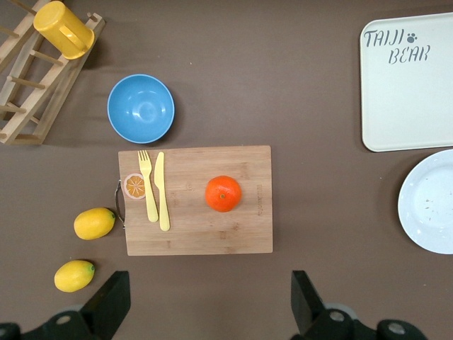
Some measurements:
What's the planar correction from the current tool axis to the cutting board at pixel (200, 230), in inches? 2.1 inches to the left, 4.1 inches down
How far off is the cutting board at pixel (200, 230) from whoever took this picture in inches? 23.8 inches
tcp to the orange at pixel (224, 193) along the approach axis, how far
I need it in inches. 14.7 inches
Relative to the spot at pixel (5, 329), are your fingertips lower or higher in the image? higher
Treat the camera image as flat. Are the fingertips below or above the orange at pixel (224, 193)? below
